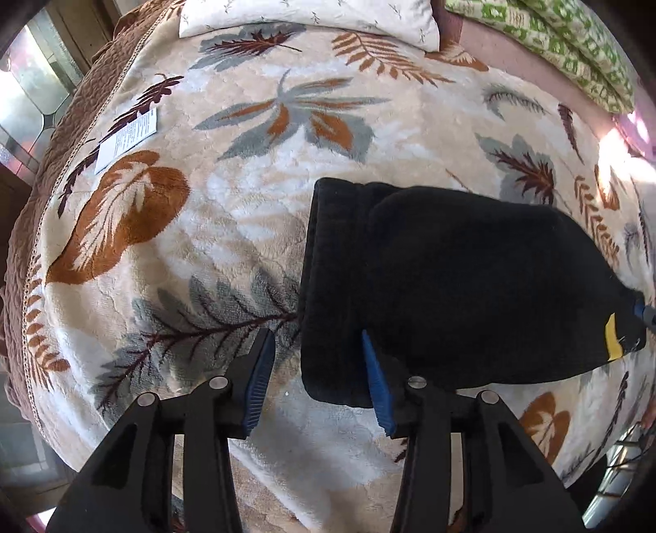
Tell which is farther away: the white paper card @ (x=126, y=139) or the surface at (x=523, y=322).
Answer: white paper card @ (x=126, y=139)
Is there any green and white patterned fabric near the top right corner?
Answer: Yes, there is.
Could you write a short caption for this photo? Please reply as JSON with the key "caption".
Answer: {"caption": "Robot grippers reaching toward a folded black garment on a leaf-patterned blanket"}
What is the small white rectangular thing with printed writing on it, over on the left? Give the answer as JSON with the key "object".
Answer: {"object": "a white paper card or label"}
Any idea how far the surface at (x=429, y=85) is from the surface at (x=177, y=310), in inches?
Answer: 13.0
